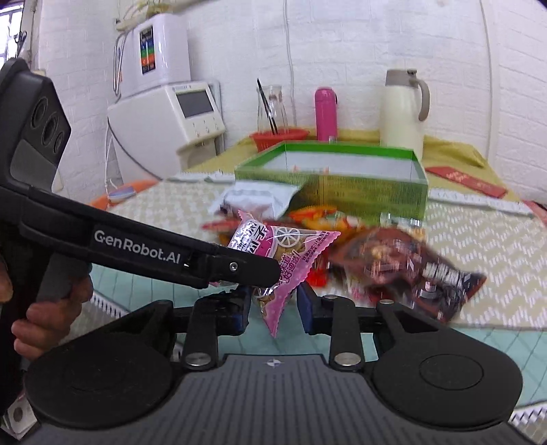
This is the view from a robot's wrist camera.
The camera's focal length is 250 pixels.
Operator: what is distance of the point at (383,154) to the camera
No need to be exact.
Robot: 0.47 m
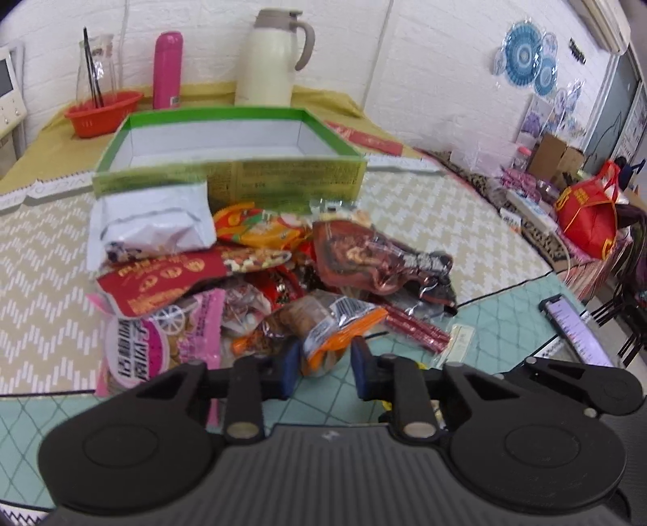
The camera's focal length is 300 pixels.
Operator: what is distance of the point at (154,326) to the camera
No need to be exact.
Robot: 0.13 m
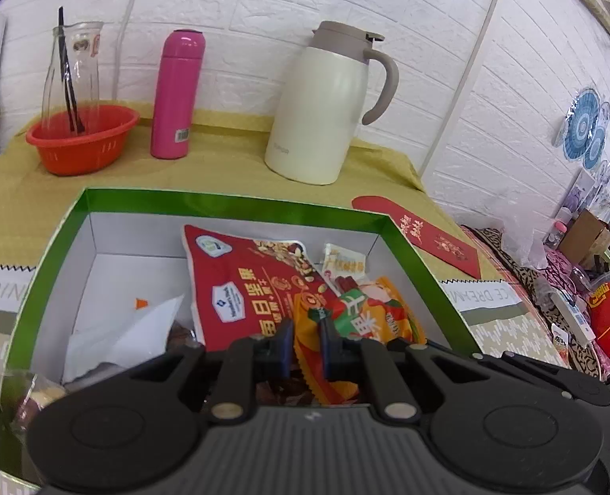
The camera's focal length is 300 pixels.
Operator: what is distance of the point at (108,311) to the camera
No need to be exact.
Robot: 0.19 m
